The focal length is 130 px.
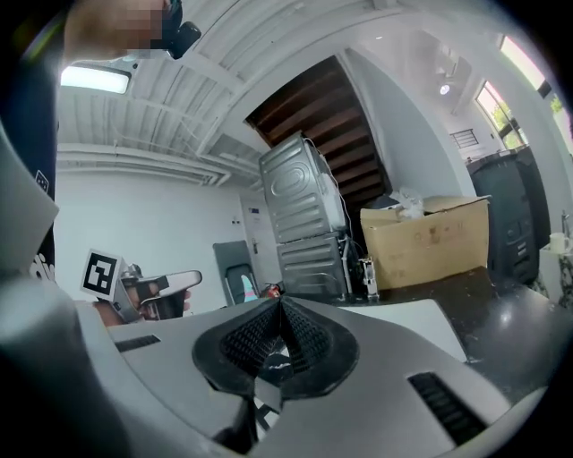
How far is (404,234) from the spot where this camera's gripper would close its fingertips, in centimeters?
54.5

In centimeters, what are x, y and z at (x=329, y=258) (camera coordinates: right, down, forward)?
(29.0, 20.1, 85.5)

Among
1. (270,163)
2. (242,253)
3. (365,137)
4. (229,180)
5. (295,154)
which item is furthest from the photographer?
(229,180)

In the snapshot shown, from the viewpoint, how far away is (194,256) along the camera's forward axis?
1.717 m

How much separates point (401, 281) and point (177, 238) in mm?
2303

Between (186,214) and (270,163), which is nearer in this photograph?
(270,163)

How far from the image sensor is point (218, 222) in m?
2.161

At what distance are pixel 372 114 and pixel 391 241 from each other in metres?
1.843

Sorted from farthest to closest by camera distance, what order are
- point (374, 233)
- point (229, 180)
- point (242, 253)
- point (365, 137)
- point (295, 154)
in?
point (229, 180) > point (242, 253) > point (365, 137) > point (295, 154) > point (374, 233)

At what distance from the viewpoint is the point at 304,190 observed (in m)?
0.940

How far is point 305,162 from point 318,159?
20.0 cm

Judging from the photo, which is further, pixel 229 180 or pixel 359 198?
pixel 229 180

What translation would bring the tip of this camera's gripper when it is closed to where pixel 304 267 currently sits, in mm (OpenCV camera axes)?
(146, 235, 854)

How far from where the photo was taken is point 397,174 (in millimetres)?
1446

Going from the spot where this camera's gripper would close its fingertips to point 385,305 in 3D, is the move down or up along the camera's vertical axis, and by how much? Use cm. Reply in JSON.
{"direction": "down", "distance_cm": 21.6}

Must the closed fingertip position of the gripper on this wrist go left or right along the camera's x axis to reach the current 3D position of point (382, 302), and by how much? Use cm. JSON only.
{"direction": "right", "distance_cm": 35.8}

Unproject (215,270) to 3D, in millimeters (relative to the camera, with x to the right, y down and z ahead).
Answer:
(-1075, 644, 1882)

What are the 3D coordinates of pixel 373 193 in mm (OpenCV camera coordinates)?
(1543, -613, 2094)

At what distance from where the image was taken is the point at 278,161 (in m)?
1.050

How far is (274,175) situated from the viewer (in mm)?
1081

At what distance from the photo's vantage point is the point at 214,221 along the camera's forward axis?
2118mm

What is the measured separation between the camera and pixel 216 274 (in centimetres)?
187.7

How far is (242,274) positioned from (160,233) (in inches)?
52.81

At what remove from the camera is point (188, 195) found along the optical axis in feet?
6.102

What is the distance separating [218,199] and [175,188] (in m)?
0.738

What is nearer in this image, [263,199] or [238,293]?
[238,293]

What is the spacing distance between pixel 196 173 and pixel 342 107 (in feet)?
7.189
